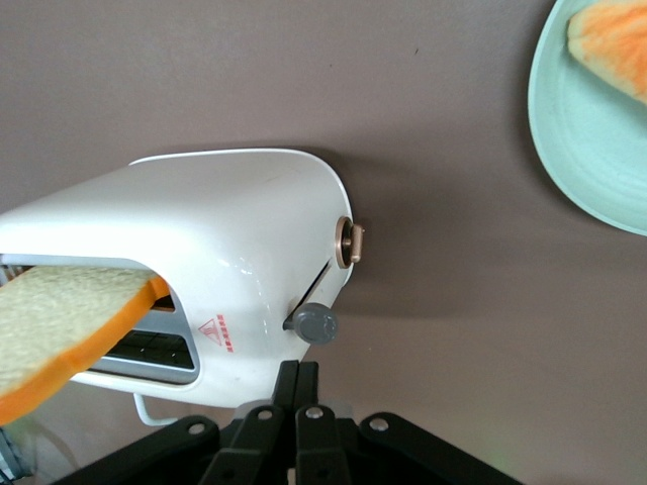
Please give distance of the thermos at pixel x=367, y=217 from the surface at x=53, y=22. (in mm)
Not visible.
At which pixel can you see a brass knob, and how far away, in mm?
x=352, y=243, 293 mm
Give a pixel on any toaster button, and its distance along the optical axis in mm.
x=315, y=323, 201 mm
How far off is the surface at x=437, y=227 from whoever took this picture, in mm?
313 mm.
Looking at this photo, what's the depth of the surface at x=625, y=428, in mm?
340 mm.
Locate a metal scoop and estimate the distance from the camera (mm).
Metal scoop not found.
